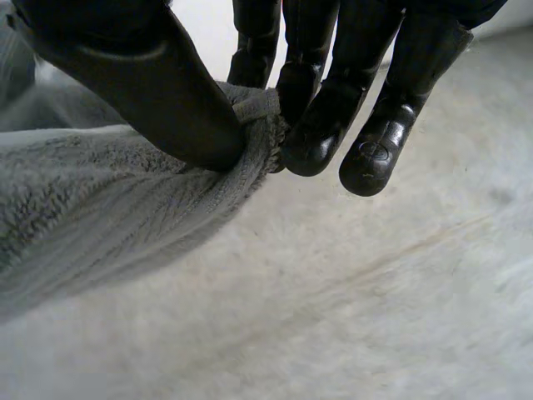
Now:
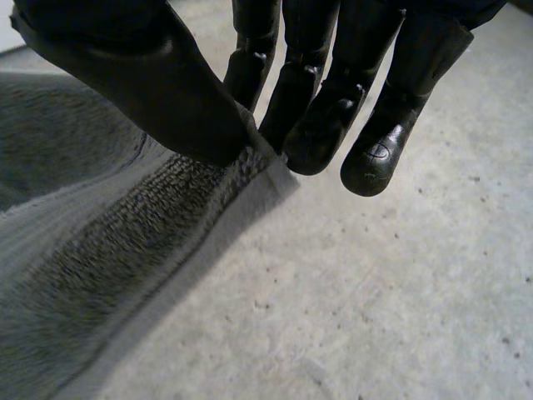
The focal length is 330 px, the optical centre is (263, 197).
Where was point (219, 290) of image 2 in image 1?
[322, 381]
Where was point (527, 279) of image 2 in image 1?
out of view
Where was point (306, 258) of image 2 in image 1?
[423, 370]
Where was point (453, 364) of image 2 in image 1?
out of view
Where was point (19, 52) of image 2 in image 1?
hidden
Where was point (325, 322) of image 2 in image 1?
out of view
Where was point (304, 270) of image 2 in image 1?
[419, 383]
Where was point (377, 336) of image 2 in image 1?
out of view
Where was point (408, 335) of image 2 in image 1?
out of view
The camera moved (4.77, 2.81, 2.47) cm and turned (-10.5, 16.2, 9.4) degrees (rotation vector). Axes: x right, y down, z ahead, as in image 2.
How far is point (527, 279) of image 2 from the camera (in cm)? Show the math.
Same point in image 1: out of view, so can't triangulate
Depth by eye: about 57.6 cm
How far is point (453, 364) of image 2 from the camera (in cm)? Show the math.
Same point in image 1: out of view, so can't triangulate
Depth by eye: about 49.4 cm
